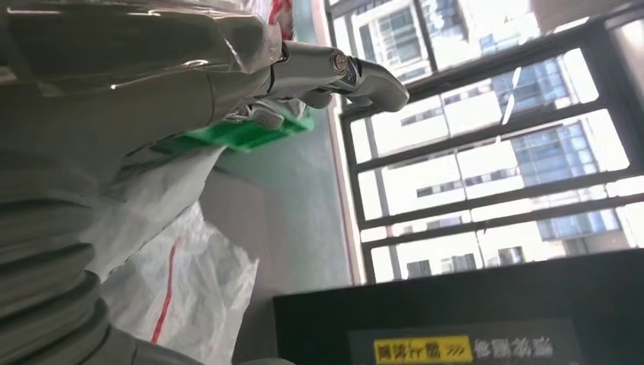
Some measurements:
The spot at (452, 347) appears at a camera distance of 21.6 cm.
